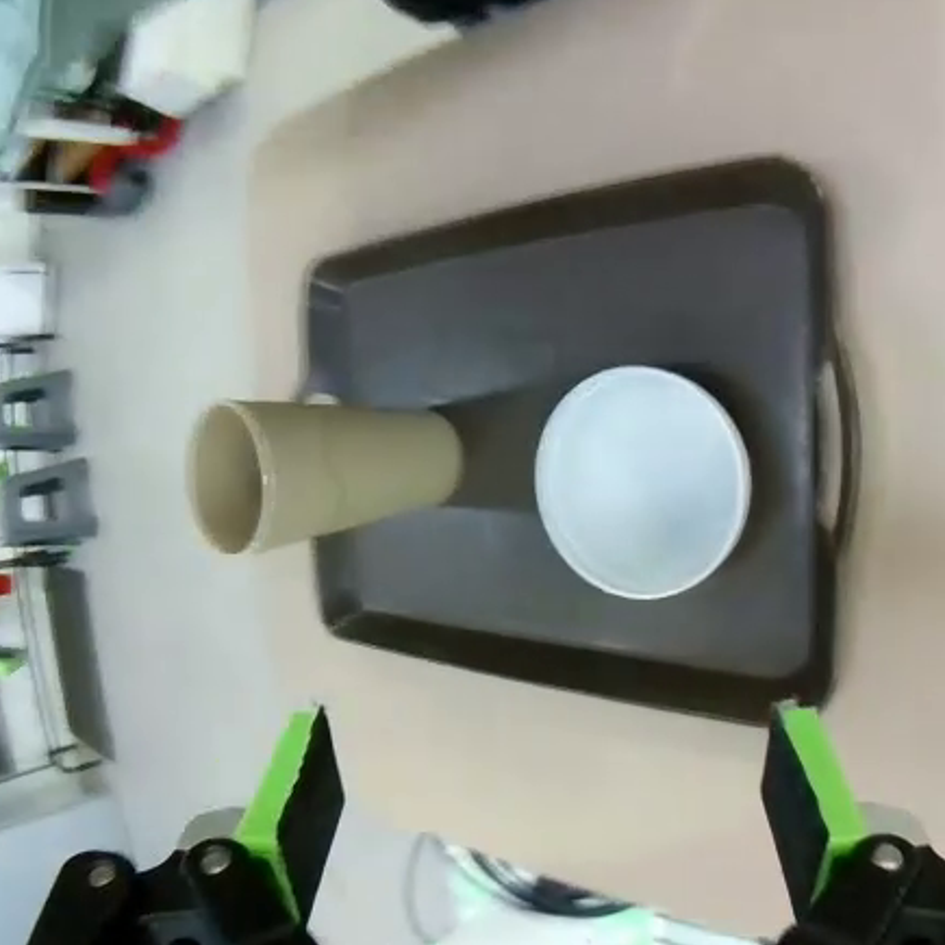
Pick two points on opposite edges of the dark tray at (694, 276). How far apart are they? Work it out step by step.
Actual span ≈ 28.8 cm
Edge pixels: (570, 196), (596, 695)
Span in pixels = √((596 - 570)² + (695 - 196)²) = 500 px
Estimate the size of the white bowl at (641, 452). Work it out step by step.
Actual span ≈ 11.6 cm
Edge pixels: (561, 401), (722, 562)
Span in pixels = √((722 - 561)² + (562 - 401)²) = 228 px
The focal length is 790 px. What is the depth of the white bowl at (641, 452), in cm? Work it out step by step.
Distance from the camera = focal length × actual span / span in pixels = 790 × 11.6 / 228 = 40.2 cm
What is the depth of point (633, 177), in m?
0.427
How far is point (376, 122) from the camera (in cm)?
54.6
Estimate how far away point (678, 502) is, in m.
0.410
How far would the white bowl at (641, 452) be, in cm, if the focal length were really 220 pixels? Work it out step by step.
Distance from the camera = focal length × actual span / span in pixels = 220 × 11.6 / 228 = 11.2 cm
